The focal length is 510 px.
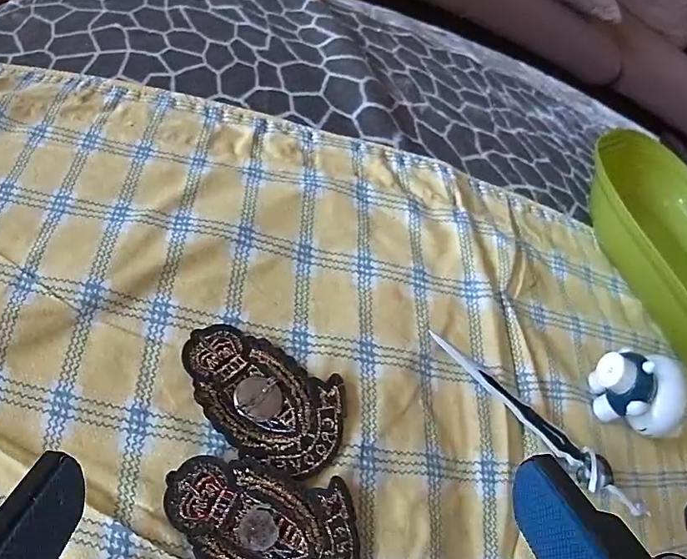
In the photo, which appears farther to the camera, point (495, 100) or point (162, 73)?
point (495, 100)

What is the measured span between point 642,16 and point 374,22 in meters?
1.351

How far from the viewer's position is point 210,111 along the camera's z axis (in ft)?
0.899

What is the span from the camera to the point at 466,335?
244 millimetres

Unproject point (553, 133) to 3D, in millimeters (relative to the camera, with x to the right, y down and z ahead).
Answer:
(193, -133, 431)

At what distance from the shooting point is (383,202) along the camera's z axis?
0.273 m

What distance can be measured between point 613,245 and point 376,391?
21.8 cm

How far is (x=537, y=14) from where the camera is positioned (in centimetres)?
85.4

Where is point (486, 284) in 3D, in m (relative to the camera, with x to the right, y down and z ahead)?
(0.074, 0.002, 0.259)

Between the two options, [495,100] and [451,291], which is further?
[495,100]

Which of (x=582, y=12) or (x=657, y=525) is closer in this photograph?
(x=657, y=525)

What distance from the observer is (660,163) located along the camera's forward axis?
1.354 ft

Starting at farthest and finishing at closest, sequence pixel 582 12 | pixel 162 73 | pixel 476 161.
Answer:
1. pixel 582 12
2. pixel 476 161
3. pixel 162 73

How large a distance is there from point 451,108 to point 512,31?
66.6 cm

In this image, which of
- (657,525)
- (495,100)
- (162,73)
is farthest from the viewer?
(495,100)

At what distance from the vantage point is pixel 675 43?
1302mm

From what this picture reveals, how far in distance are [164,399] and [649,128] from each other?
1332 millimetres

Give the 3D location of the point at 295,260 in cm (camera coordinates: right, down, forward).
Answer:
(-2.2, -0.9, 23.4)

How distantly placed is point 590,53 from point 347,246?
966mm

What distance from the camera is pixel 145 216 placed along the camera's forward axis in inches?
8.50

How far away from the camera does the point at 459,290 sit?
257 millimetres

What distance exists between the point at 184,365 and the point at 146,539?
0.218ft

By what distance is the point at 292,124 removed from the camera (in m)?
0.290
